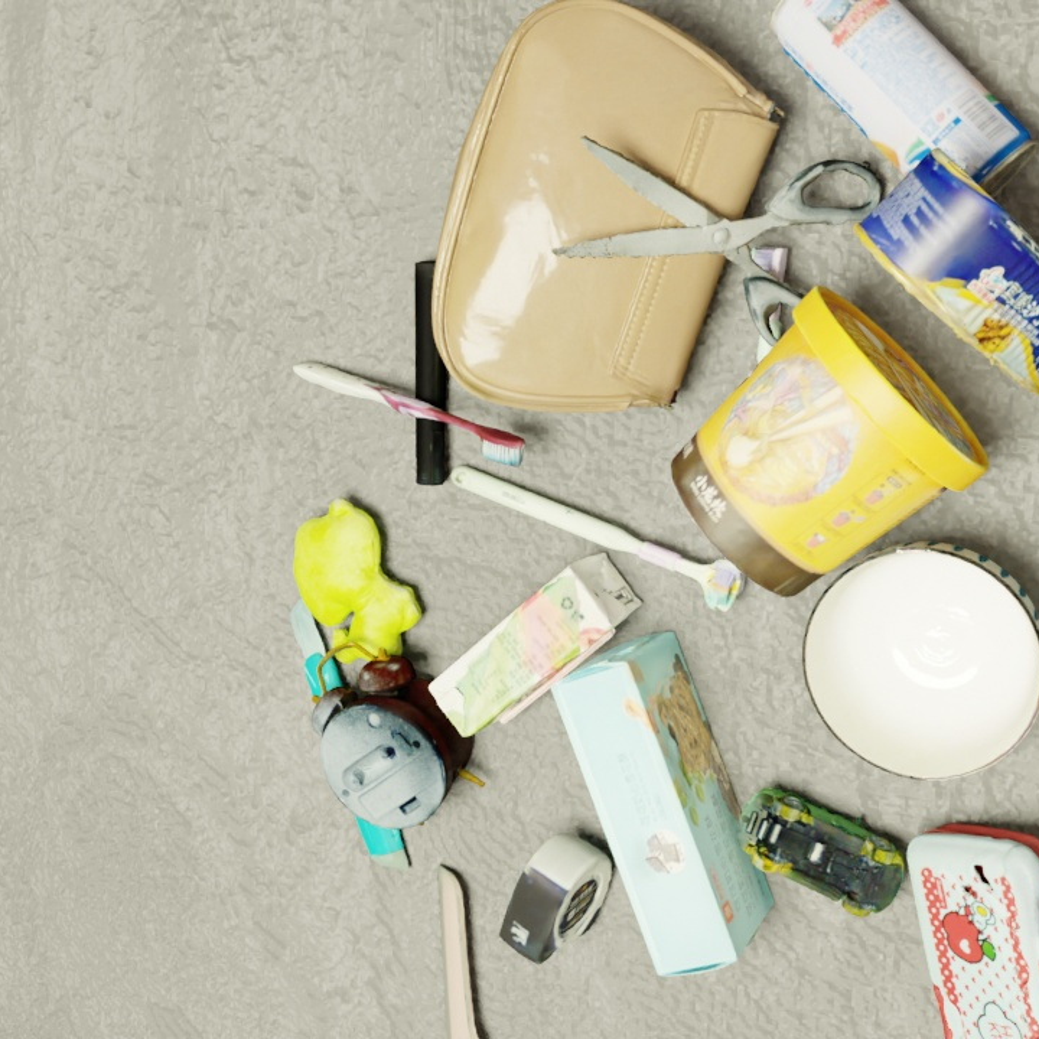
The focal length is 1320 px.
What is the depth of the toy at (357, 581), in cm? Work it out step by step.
Edges: (318, 516), (396, 655)
True span across the view ≈ 9.9 cm
Span in the image = sqrt((396 - 318)^2 + (655 - 516)^2) = 159 px
Distance = focal length * true span / span in the image = 1320 * 9.9 / 159 = 82.2 cm
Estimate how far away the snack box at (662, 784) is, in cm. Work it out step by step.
Edges: (608, 649), (727, 966)
True span across the view ≈ 18.7 cm
Span in the image = sqrt((727 - 608)^2 + (966 - 649)^2) = 339 px
Distance = focal length * true span / span in the image = 1320 * 18.7 / 339 = 72.8 cm
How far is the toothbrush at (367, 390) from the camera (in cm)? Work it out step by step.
Edges: (294, 369), (522, 454)
True span across the view ≈ 14.2 cm
Span in the image = sqrt((522 - 294)^2 + (454 - 369)^2) = 243 px
Distance = focal length * true span / span in the image = 1320 * 14.2 / 243 = 77.1 cm
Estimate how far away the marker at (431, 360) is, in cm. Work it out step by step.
Edges: (431, 259), (431, 486)
True span across the view ≈ 13.3 cm
Span in the image = 486 - 259 = 227 px
Distance = focal length * true span / span in the image = 1320 * 13.3 / 227 = 77.3 cm
